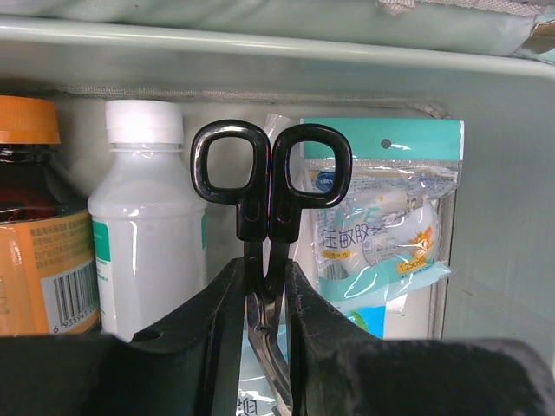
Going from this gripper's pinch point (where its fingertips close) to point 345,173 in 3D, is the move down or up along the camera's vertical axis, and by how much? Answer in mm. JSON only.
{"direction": "up", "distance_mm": 38}

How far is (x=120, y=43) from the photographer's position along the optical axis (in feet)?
0.278

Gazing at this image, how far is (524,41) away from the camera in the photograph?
0.365ft

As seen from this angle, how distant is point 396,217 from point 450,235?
0.219 ft

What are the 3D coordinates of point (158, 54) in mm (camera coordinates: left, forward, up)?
(35, 93, 44)

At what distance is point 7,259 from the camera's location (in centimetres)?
11.0

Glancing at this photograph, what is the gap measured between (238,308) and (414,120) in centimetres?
11.6

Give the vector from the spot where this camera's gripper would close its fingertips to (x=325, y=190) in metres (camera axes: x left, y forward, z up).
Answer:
(-0.028, 0.009, 0.034)

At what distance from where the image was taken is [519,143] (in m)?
0.157

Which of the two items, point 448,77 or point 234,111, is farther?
point 234,111

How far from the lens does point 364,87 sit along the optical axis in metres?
0.148

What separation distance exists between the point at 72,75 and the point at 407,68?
0.115 meters

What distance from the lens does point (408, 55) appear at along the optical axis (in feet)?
0.344

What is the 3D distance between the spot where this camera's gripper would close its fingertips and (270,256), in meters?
0.012

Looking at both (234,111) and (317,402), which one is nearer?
(317,402)

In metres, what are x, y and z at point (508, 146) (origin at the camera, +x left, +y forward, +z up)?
(-0.109, 0.162, 0.031)

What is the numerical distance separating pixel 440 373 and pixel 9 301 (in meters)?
0.136

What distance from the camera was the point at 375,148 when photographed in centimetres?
15.7

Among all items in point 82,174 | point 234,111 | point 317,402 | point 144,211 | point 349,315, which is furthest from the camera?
point 349,315

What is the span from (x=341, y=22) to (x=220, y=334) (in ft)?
0.296

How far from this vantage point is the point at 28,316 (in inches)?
4.56

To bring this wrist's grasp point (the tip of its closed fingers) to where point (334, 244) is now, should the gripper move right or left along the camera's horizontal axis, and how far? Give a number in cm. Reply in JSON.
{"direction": "right", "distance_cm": 3.2}

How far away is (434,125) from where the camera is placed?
0.520 ft

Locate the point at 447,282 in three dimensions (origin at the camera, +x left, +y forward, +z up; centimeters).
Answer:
(-10.3, 21.2, -4.5)

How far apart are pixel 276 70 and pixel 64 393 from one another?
10.8cm

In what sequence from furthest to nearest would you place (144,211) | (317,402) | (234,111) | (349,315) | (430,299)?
(430,299), (349,315), (234,111), (144,211), (317,402)

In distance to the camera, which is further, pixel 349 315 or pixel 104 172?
pixel 349 315
